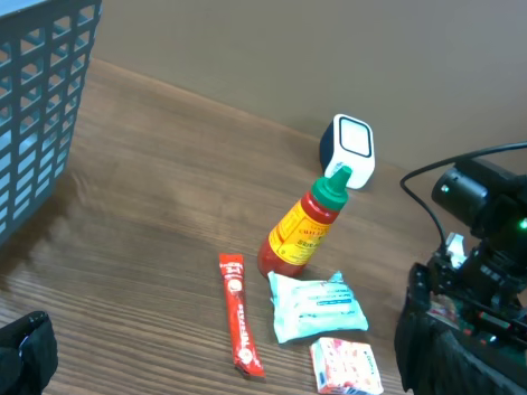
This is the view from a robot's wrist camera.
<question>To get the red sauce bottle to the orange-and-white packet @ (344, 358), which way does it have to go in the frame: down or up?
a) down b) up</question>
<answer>a</answer>
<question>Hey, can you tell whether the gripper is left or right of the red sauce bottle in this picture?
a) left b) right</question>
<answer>a</answer>
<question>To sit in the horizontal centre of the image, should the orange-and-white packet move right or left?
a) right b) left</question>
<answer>b</answer>
